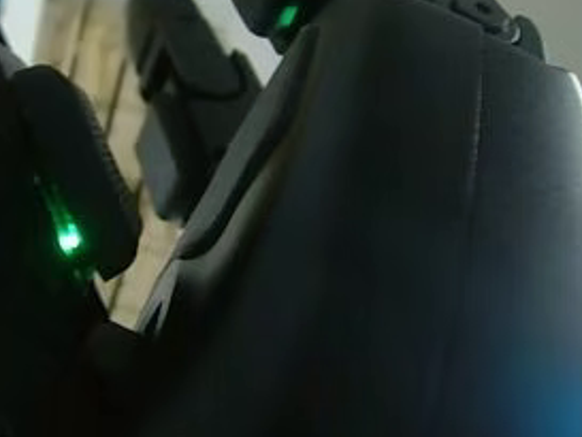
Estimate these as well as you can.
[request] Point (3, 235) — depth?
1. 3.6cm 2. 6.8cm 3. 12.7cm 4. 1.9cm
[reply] 2. 6.8cm
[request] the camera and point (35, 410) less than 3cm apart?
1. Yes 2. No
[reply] 2. No
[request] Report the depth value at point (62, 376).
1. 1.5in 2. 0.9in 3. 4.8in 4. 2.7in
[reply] 4. 2.7in
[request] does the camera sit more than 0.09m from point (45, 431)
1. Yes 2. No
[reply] 2. No
